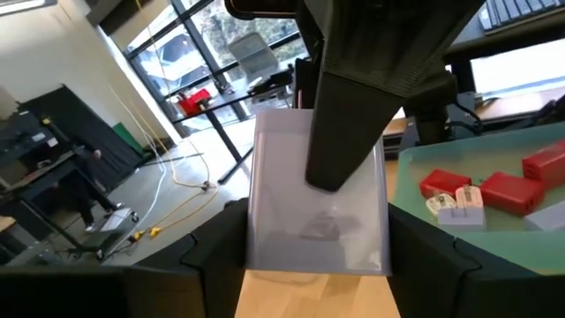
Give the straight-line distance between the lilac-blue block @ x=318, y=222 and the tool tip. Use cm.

Approx. 2.0 centimeters

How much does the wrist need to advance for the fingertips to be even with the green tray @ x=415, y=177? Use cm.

Approx. 33.6 centimeters

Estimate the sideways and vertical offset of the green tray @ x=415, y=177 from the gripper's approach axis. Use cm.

20.3 centimeters to the right, then 12.9 centimeters down

